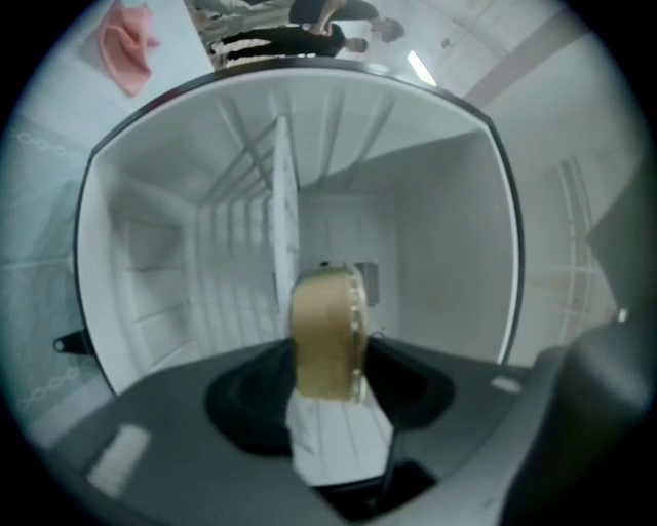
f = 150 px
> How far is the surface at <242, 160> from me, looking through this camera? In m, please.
0.146 m
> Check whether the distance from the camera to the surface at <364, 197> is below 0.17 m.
nope
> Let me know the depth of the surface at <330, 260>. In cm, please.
27.6 cm
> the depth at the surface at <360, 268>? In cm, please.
28.4 cm
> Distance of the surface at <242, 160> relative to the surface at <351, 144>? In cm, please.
12.4 cm
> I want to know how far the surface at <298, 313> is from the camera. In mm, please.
89 mm
